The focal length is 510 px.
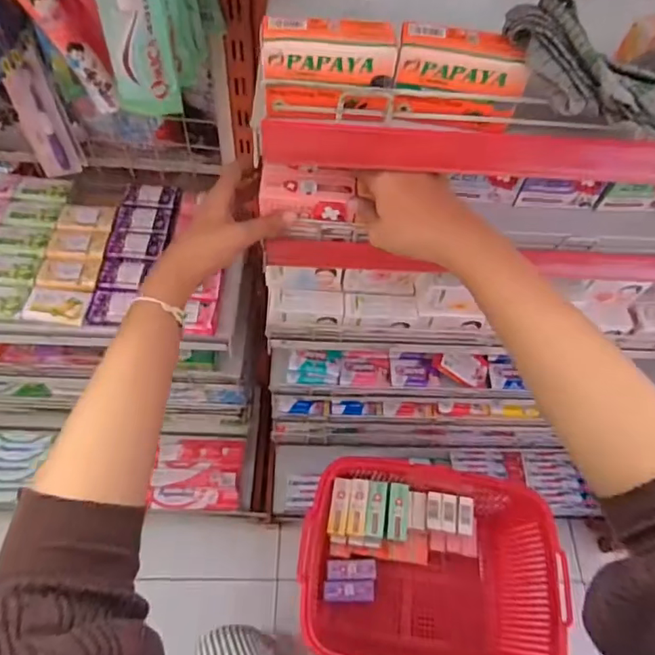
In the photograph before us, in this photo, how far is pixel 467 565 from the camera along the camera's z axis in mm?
1045

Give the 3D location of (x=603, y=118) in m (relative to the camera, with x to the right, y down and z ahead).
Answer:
(0.181, -0.138, 0.321)

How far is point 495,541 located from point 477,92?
0.894 metres

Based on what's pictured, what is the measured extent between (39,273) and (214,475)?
28.98 inches

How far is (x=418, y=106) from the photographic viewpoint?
1.199 ft

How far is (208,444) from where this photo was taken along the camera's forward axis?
1.307m

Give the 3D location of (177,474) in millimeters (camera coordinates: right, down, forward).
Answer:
(-363, 346, 1294)

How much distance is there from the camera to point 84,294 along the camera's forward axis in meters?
0.725

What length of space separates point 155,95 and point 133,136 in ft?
1.121

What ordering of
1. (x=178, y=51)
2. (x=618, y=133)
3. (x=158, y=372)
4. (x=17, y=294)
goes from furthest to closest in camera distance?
(x=17, y=294) → (x=178, y=51) → (x=158, y=372) → (x=618, y=133)

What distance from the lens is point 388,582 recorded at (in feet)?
3.406

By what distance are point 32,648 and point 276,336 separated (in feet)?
1.495

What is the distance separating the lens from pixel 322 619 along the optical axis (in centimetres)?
99.8

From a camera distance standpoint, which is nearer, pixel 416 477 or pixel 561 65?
pixel 561 65

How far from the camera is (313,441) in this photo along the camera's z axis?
1135 mm

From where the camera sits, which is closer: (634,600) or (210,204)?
(634,600)

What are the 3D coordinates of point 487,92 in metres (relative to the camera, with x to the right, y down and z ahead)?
(0.116, -0.171, 0.351)

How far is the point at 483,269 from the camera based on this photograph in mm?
362

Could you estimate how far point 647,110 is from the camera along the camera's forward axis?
0.304 metres

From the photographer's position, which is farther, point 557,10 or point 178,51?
point 178,51

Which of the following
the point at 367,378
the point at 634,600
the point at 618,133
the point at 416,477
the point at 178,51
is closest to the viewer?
the point at 634,600

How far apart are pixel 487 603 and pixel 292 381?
0.573 meters

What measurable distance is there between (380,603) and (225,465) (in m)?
0.488
